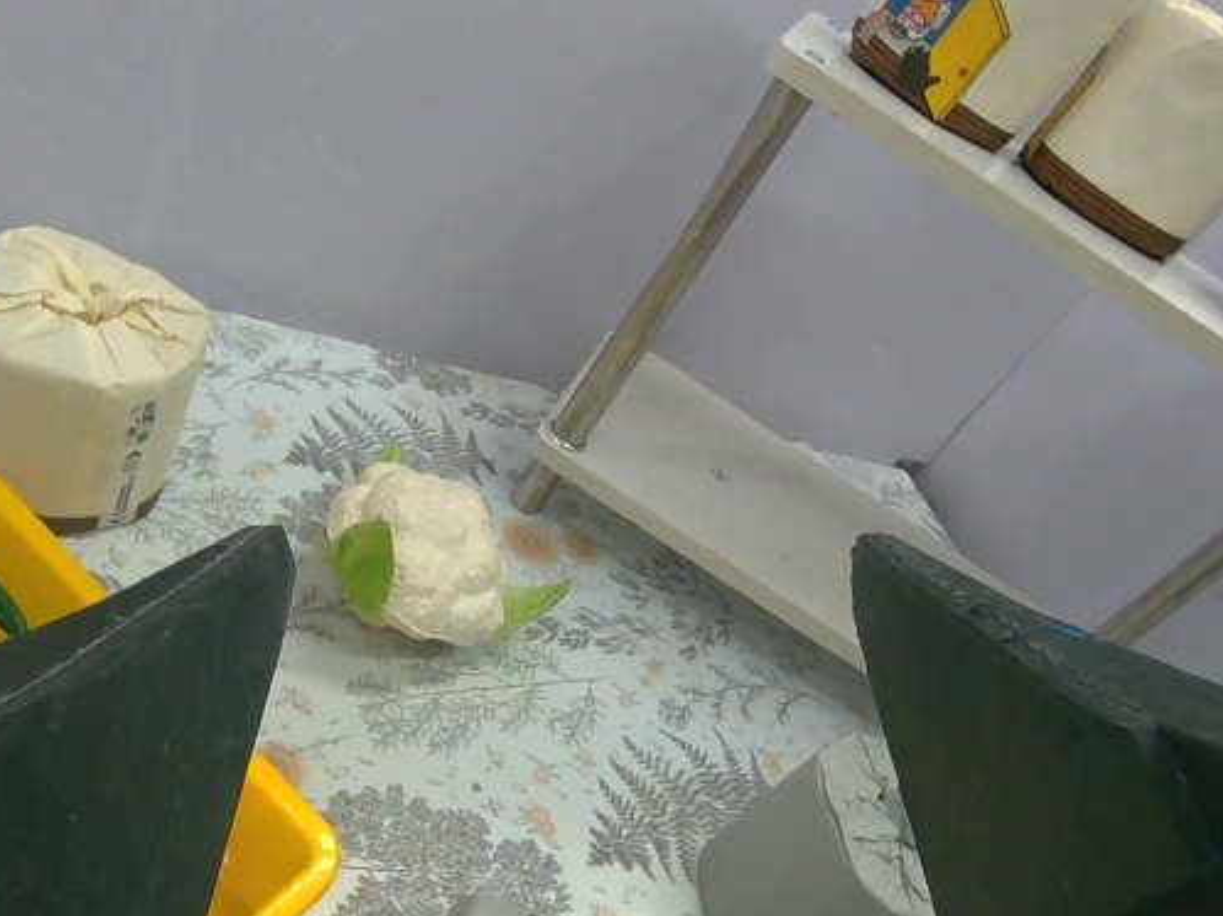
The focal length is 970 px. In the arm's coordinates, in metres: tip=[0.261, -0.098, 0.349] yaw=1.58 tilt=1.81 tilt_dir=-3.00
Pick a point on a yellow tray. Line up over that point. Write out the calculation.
Yellow tray: at (283, 853)
Where the gripper would land: below the picture
Gap right in the picture ≈ 0.017 m
Gap up in the picture ≈ 0.104 m
Picture right, in the arm's axes = (cos(yaw), sin(yaw)) = (cos(1.58), sin(1.58)) = (-0.009, 1.000)
Picture up, in the arm's axes = (-sin(yaw), cos(yaw)) = (-1.000, -0.009)
Move = gap right × picture right + gap up × picture up = 0.017 × (-0.009, 1.000) + 0.104 × (-1.000, -0.009) = (-0.104, 0.016) m
New position = tip + move = (0.261, -0.098) + (-0.104, 0.016) = (0.157, -0.082) m
Distance to move = √((-0.104)² + 0.016²) = 0.105 m
Lined up to begin with (within 0.02 m)? 0.105 ≥ 0.02, so no
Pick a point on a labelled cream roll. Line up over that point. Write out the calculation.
Labelled cream roll: at (65, 357)
Where the gripper would land: below the picture
Gap right in the picture ≈ -0.148 m
Gap up in the picture ≈ 0.256 m
Picture right, in the arm's axes = (cos(yaw), sin(yaw)) = (cos(1.58), sin(1.58)) = (-0.009, 1.000)
Picture up, in the arm's axes = (-sin(yaw), cos(yaw)) = (-1.000, -0.009)
Move = gap right × picture right + gap up × picture up = -0.148 × (-0.009, 1.000) + 0.256 × (-1.000, -0.009) = (-0.255, -0.150) m
New position = tip + move = (0.261, -0.098) + (-0.255, -0.150) = (0.006, -0.248) m
Distance to move = √((-0.255)² + (-0.150)²) = 0.296 m
Lined up to begin with (within 0.02 m)? 0.296 ≥ 0.02, so no
